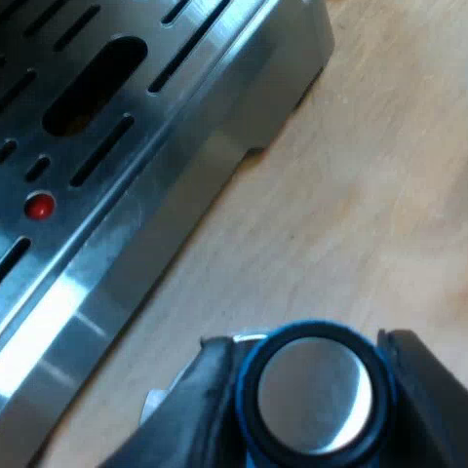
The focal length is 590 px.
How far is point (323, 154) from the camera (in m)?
0.290
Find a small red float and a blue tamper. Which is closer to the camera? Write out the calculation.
Small red float: at (39, 207), depth ≈ 21.2 cm
Blue tamper: at (315, 385), depth ≈ 9.0 cm
Compare the depths: 9.0 < 21.2
Closer to the camera: blue tamper
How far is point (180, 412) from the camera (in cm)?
8.7
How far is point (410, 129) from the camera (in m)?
0.297
